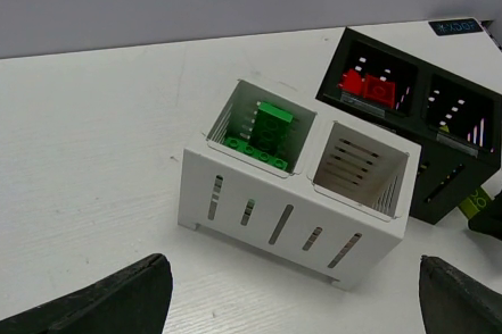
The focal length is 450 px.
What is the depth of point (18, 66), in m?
0.485
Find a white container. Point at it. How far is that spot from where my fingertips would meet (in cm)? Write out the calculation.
Where the fingertips would meet: pixel (293, 265), depth ≈ 14.9 cm
White container: pixel (331, 214), depth ≈ 36.2 cm
Ahead = object depth - fingertip depth = 36.2 - 14.9 = 21.3 cm
Right of the fingertips ≈ 2.4 cm
Down from the fingertips ≈ -1.8 cm
Straight-line distance = √(ahead² + right² + down²) = √(21.3² + 2.4² + (-1.8)²) = 21.5 cm
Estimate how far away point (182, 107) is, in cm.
52.1
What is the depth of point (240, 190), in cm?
37.0
